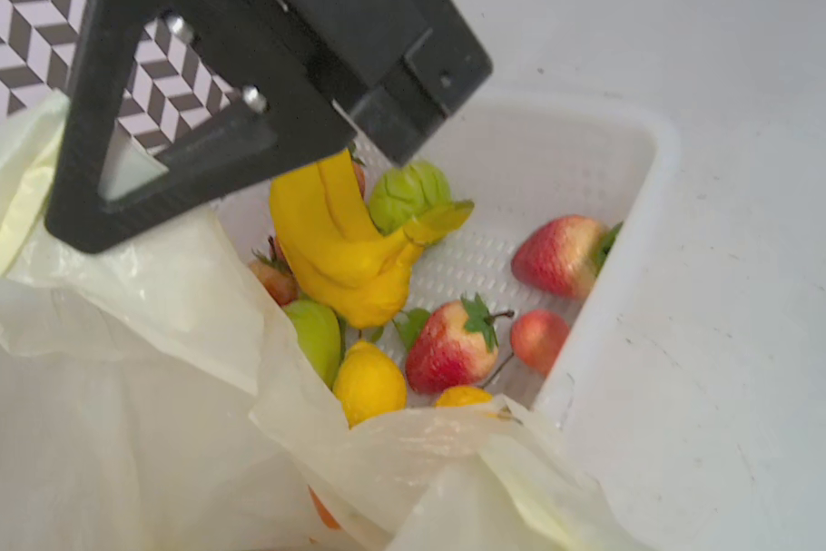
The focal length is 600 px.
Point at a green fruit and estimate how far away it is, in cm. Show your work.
Location: (408, 188)
Endpoints: (369, 212), (443, 173)
Apparent span = sqrt((443 - 369)^2 + (212 - 173)^2) = 84 px
True span ≈ 6.2 cm
Distance from the camera = focal length * true span / apparent span = 600 * 6.2 / 84 = 44.3 cm
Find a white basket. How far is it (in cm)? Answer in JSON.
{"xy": [542, 158], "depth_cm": 40.3}
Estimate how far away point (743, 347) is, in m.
0.367
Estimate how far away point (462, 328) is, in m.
0.383
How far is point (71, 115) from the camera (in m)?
0.142
